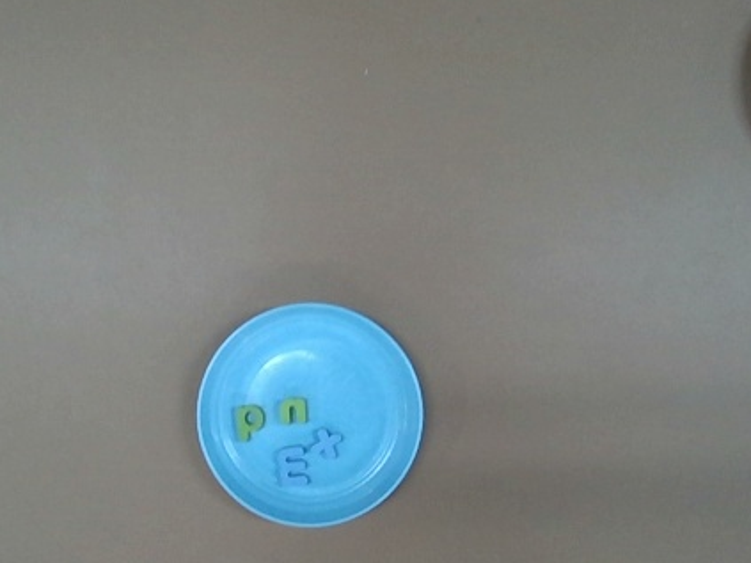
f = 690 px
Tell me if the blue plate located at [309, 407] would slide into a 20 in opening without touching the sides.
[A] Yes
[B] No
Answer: A
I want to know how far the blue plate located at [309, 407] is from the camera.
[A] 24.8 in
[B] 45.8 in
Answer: A
